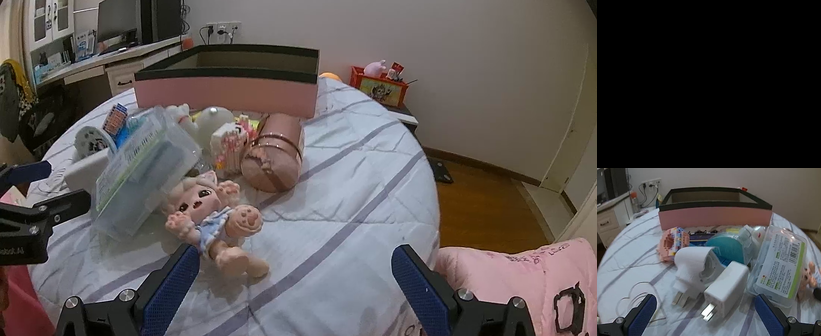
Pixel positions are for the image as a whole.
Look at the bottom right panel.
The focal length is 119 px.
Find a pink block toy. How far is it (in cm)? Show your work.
Position in the image: (673, 244)
Edge pixels: (659, 256), (684, 230)
Span in the image = sqrt((684 - 659)^2 + (256 - 230)^2) = 36 px
Actual span: about 5.4 cm
Distance from the camera = focal length * actual span / span in the image = 119 * 5.4 / 36 = 17.9 cm
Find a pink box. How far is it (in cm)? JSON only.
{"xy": [715, 219], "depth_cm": 25.5}
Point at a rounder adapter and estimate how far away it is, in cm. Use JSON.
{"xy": [692, 265], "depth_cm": 11.4}
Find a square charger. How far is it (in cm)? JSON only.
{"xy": [726, 288], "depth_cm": 10.0}
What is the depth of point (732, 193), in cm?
41.8
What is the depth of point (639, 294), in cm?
13.1
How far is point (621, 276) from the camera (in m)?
0.150
